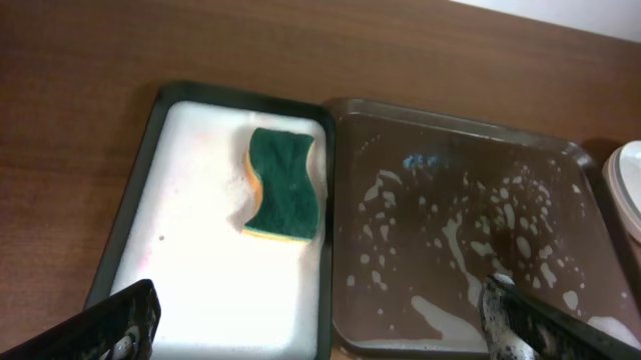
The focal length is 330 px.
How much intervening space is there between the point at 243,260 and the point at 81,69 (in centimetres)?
29.3

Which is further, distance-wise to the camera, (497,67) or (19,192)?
(497,67)

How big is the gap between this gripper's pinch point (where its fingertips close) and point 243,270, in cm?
22.1

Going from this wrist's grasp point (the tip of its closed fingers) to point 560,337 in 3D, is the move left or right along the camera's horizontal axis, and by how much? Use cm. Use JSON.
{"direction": "right", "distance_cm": 4.9}

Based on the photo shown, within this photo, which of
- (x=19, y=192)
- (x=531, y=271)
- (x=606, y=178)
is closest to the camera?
(x=19, y=192)

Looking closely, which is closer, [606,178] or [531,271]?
[531,271]

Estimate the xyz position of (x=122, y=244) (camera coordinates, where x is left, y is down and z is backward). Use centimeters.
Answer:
(17.4, 5.6, -28.1)

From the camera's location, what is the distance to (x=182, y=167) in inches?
12.93

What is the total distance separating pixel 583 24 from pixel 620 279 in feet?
1.788

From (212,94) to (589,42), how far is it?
0.752m

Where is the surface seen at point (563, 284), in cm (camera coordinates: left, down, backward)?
(-28.7, 12.4, -38.3)

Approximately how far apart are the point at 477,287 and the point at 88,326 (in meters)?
0.372

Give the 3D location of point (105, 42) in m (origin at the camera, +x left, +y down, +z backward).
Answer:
(0.264, -0.169, -0.392)

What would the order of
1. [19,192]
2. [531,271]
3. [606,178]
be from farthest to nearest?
[606,178], [531,271], [19,192]

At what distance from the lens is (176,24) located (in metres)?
0.431

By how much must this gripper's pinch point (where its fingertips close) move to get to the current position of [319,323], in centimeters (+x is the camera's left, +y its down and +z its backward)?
(0.1, 9.6, -19.9)

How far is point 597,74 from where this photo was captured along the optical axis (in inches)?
23.99

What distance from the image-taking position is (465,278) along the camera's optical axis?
0.357m

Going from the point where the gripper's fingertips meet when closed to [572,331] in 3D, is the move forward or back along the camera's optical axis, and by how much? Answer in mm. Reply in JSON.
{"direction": "back", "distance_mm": 32}

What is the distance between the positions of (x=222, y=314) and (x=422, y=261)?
21.0 centimetres

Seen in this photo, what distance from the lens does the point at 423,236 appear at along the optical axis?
1.206 ft

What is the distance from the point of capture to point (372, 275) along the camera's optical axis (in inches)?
13.14

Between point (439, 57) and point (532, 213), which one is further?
point (439, 57)

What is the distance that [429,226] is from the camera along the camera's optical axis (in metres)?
0.376

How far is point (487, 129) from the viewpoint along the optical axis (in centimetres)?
46.3

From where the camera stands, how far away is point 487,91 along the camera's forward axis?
0.514 metres

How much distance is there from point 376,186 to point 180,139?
0.222m
